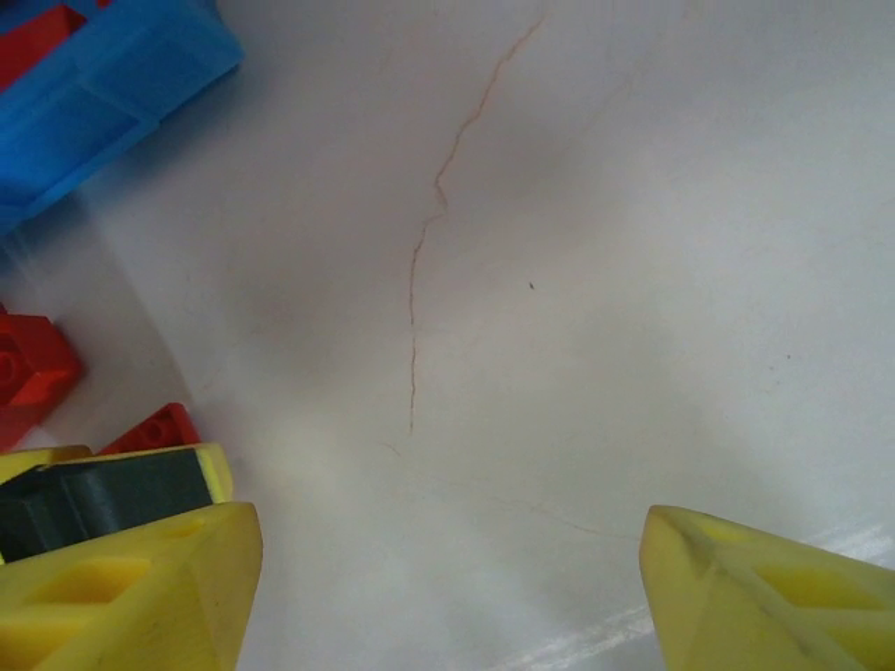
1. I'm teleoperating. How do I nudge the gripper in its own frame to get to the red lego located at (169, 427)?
left by 0.106 meters; down by 0.052 meters; forward by 0.099 meters
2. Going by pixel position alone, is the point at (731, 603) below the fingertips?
yes
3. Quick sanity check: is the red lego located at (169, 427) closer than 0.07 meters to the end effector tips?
no
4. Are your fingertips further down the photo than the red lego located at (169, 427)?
yes
